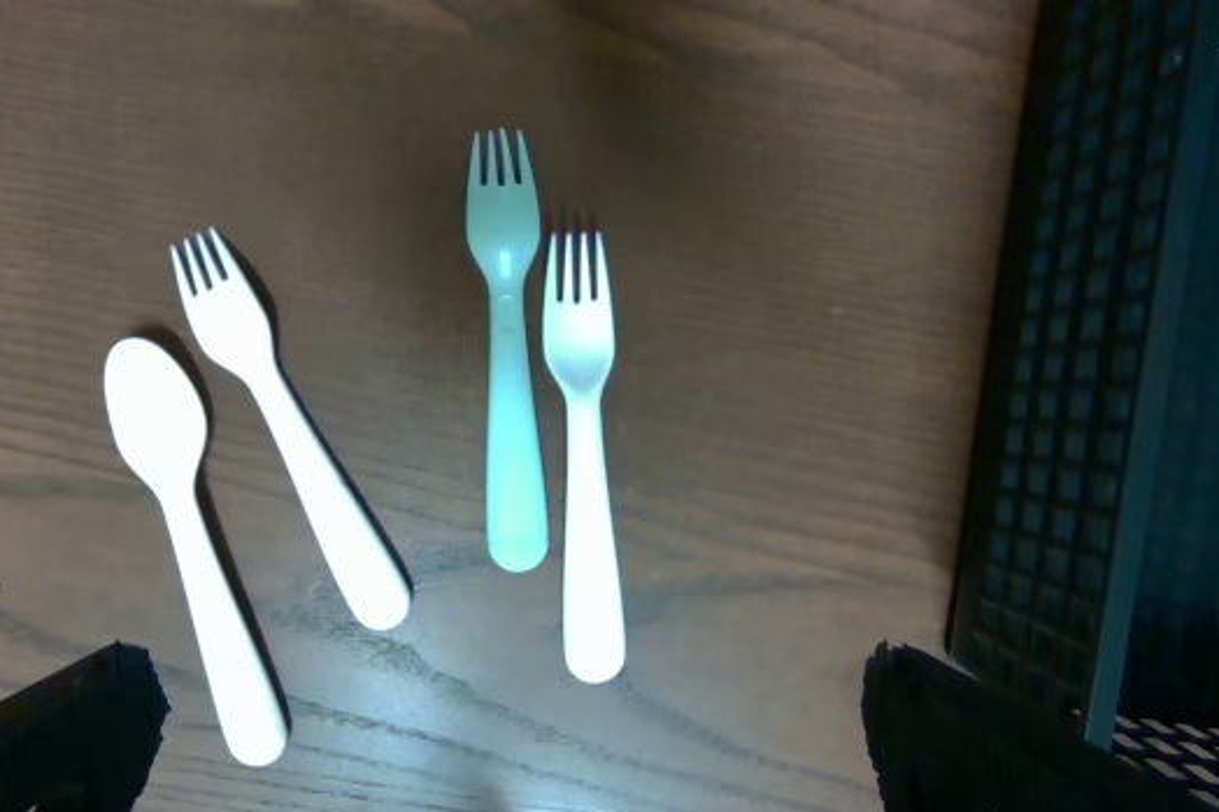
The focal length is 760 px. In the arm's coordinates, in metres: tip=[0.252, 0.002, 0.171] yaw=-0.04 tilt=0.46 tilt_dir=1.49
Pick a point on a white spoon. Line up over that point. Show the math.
White spoon: pixel (159, 419)
Going straight down, the gripper lands at: (489, 513)
Error right in the picture ≈ -0.119 m
Error up in the picture ≈ 0.032 m
Picture right, in the arm's axes = (cos(yaw), sin(yaw)) = (cos(-0.04), sin(-0.04)) = (0.999, -0.040)
Picture up, in the arm's axes = (-sin(yaw), cos(yaw)) = (0.040, 0.999)
Move = error right · picture right + error up · picture up = -0.119 · (0.999, -0.040) + 0.032 · (0.040, 0.999) = (-0.118, 0.037) m
Target = tip + move = (0.252, 0.002) + (-0.118, 0.037) = (0.134, 0.039) m
Length of the move = √((-0.118)² + 0.037²) = 0.124 m
Lined up before the move (within 0.02 m)? 0.124 ≥ 0.02, so no
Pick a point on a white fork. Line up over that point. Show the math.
White fork: pixel (578, 291)
Going straight down, the gripper lands at: (489, 513)
Error right in the picture ≈ 0.031 m
Error up in the picture ≈ 0.080 m
Picture right, in the arm's axes = (cos(yaw), sin(yaw)) = (cos(-0.04), sin(-0.04)) = (0.999, -0.040)
Picture up, in the arm's axes = (-sin(yaw), cos(yaw)) = (0.040, 0.999)
Move = error right · picture right + error up · picture up = 0.031 · (0.999, -0.040) + 0.080 · (0.040, 0.999) = (0.034, 0.079) m
Target = tip + move = (0.252, 0.002) + (0.034, 0.079) = (0.286, 0.081) m
Length of the move = √(0.034² + 0.079²) = 0.086 m
Lined up before the move (within 0.02 m)? 0.086 ≥ 0.02, so no
